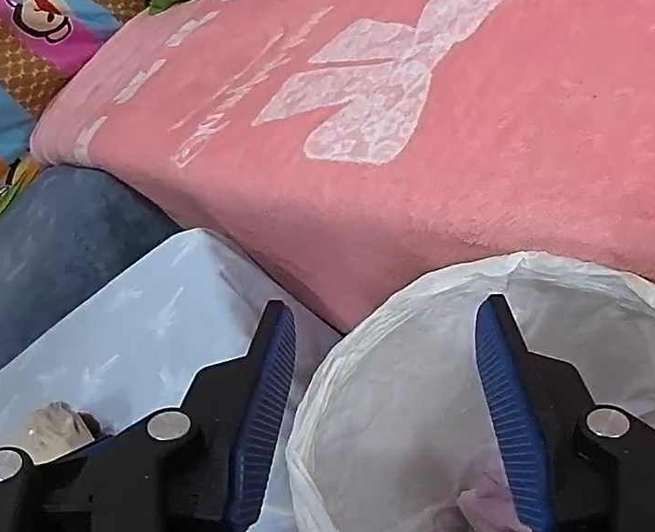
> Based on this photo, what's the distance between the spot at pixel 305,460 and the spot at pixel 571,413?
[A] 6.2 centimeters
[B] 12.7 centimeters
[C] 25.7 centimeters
C
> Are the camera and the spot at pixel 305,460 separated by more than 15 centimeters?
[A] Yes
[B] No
A
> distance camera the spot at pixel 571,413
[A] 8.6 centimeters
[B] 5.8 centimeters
A
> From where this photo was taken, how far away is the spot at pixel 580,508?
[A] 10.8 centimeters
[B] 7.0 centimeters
B
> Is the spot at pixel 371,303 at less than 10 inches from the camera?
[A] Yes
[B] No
B
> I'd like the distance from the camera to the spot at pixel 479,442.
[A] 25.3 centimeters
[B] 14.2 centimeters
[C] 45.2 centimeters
C
